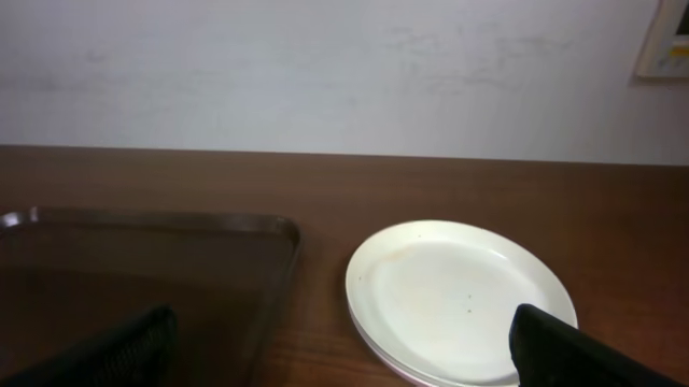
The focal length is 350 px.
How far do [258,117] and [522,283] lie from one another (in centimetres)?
48.5

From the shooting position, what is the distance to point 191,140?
66.4 cm

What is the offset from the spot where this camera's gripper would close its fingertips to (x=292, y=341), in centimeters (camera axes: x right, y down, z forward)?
(-4.1, 8.9, 19.4)

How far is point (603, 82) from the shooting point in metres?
0.510

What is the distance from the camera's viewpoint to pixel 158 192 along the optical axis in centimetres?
52.3

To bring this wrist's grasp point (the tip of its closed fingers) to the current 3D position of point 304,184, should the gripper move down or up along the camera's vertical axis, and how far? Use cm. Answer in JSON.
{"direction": "up", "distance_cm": 4.7}

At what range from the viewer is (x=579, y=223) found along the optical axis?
422 millimetres

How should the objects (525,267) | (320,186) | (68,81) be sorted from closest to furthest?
(525,267) < (320,186) < (68,81)

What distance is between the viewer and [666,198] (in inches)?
18.29

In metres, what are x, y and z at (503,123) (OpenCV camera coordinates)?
(0.262, -0.112, 0.562)

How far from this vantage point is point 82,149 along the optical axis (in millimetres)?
693

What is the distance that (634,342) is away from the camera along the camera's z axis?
0.277 meters

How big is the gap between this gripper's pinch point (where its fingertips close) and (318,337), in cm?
21.6

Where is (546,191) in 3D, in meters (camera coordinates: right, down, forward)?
(0.290, 0.000, 0.492)

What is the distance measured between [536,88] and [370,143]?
0.271 m

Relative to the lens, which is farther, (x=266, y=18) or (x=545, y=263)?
(x=266, y=18)

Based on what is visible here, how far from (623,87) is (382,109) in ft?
1.166

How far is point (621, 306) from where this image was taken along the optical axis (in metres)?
0.309

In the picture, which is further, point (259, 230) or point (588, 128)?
point (588, 128)

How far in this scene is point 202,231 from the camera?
0.430 m

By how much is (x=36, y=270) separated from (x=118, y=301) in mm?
126

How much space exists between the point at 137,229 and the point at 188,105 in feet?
0.924

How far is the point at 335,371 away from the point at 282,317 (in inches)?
2.81

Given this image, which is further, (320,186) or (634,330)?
(320,186)

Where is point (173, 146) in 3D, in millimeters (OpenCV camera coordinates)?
(-326, -88, 676)

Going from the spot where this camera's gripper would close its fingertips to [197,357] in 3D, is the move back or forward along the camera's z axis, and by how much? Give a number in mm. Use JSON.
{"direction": "forward", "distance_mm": 182}

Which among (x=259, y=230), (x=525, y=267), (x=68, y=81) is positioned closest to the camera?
(x=525, y=267)
